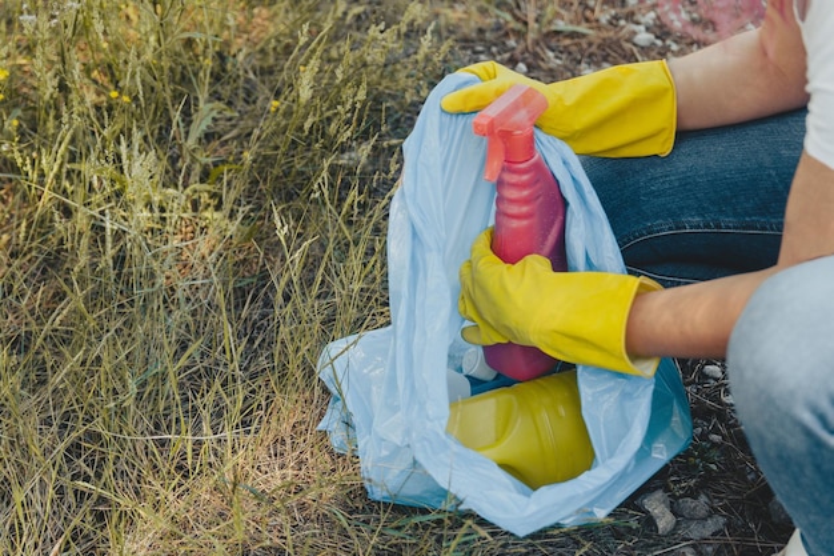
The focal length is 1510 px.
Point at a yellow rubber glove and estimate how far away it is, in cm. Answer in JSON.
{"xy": [590, 106], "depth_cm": 145.1}
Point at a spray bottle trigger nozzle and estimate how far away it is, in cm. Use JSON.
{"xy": [509, 127], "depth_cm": 132.4}
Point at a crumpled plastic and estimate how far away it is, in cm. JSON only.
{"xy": [430, 326], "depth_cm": 136.8}
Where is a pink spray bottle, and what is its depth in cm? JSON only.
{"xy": [521, 208], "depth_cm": 137.5}
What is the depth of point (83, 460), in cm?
146.8
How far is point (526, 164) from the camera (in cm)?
135.5
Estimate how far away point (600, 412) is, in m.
1.373
